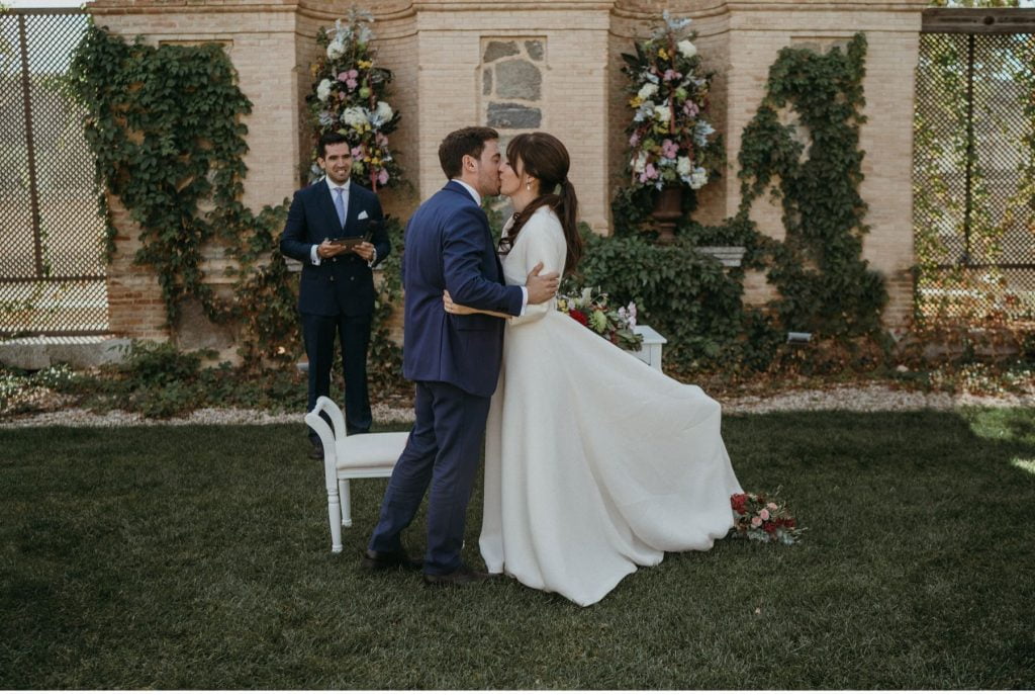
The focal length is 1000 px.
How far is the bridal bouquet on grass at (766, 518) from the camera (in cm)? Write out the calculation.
Opposite edges: (734, 522), (802, 531)
Physical size: about 33.0 cm
Size in pixels = sqrt((802 - 734)^2 + (531 - 522)^2) = 69 px
Distance from the camera = focal length * physical size / size in pixels = 1000 * 33.0 / 69 = 478.3 cm
